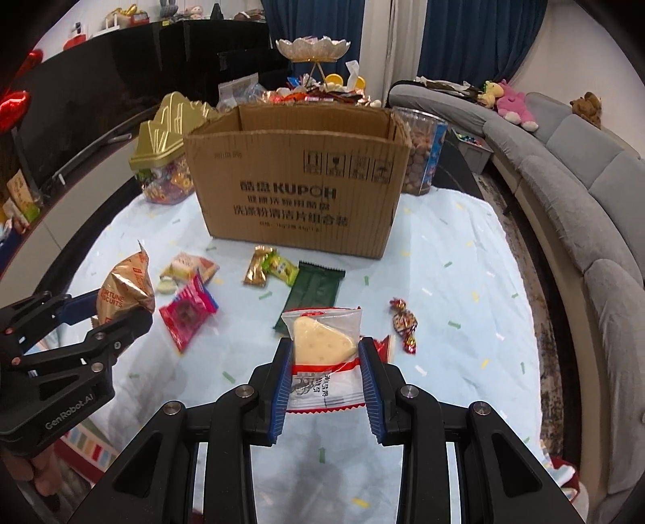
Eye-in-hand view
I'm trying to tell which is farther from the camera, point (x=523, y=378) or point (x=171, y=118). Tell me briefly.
Point (x=171, y=118) is further away.
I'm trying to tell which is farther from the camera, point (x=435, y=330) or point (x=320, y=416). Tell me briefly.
Point (x=435, y=330) is further away.
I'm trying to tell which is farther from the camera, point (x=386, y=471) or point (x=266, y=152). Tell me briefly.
Point (x=266, y=152) is further away.
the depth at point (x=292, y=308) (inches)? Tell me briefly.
9.7 inches from the camera.
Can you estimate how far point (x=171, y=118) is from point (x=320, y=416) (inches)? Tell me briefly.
Approximately 19.4 inches.
